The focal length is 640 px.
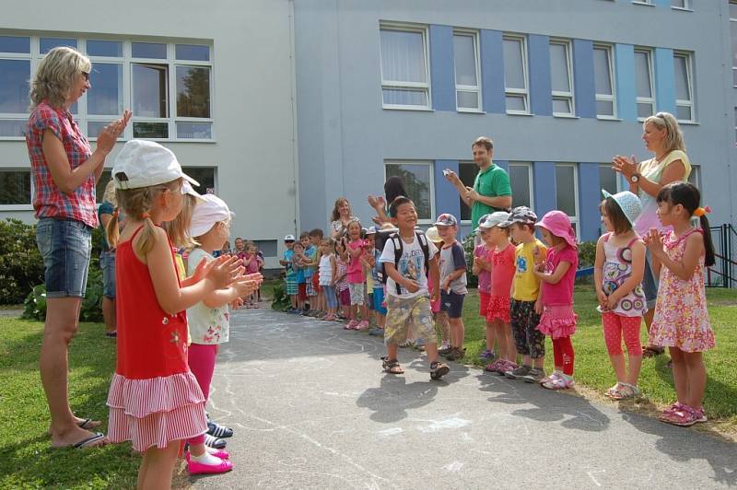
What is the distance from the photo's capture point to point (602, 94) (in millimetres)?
20234

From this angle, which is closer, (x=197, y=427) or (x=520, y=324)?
(x=197, y=427)

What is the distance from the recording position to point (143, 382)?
2619mm

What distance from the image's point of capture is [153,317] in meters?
2.62

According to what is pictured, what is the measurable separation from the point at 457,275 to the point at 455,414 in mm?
2436

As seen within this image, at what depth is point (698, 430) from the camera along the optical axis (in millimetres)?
4094

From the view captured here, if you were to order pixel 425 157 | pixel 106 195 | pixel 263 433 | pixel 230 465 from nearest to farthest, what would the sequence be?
1. pixel 230 465
2. pixel 263 433
3. pixel 106 195
4. pixel 425 157

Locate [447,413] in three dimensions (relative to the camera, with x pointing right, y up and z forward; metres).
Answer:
(0.56, -1.21, 4.58)

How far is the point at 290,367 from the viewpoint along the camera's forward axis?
639 centimetres

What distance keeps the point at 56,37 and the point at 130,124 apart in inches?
121

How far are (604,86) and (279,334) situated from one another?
51.3ft

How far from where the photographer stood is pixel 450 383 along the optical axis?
555 cm

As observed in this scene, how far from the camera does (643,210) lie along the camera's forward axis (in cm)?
574

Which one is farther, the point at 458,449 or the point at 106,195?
the point at 106,195

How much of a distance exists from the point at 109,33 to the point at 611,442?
17.9 meters

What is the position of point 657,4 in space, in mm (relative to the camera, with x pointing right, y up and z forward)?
(9434, 7870, 20875)

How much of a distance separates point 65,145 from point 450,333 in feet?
14.6

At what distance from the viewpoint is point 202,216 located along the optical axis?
400 centimetres

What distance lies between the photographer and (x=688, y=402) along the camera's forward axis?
4.30m

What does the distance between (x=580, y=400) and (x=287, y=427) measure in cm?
227

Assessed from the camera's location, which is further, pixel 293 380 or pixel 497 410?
pixel 293 380

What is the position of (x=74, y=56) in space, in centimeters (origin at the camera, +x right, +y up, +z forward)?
(-180, 115, 391)

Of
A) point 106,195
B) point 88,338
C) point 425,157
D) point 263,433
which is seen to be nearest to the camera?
point 263,433
